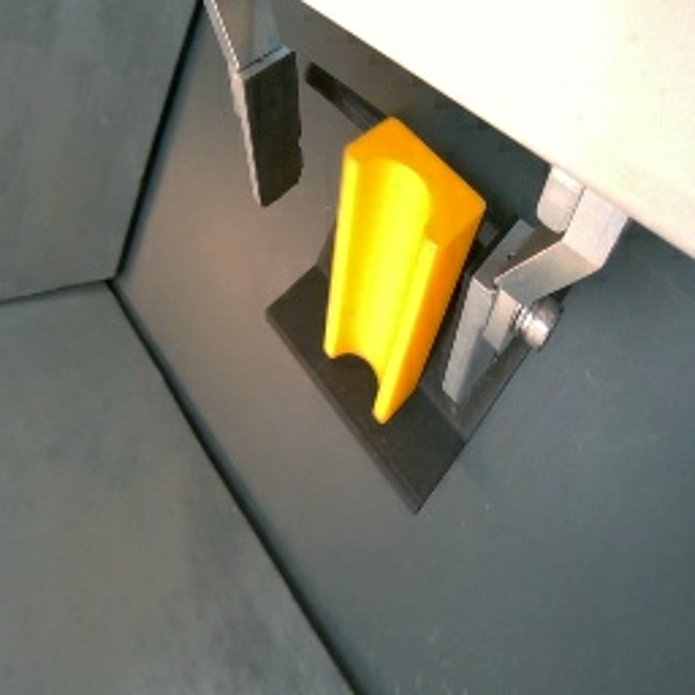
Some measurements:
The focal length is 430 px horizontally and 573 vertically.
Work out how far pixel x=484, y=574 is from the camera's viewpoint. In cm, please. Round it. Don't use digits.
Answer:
twenty-three centimetres
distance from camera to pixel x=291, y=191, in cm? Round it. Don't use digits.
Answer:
twenty-eight centimetres
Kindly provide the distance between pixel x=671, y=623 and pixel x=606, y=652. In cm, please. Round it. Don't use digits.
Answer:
three centimetres
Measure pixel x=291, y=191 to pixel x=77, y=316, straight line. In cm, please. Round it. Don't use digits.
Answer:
twenty-three centimetres
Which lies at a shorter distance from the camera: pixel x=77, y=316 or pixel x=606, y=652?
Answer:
pixel x=606, y=652
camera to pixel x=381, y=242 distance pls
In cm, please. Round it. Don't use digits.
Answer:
eighteen centimetres
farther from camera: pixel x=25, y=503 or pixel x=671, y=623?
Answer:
pixel x=25, y=503
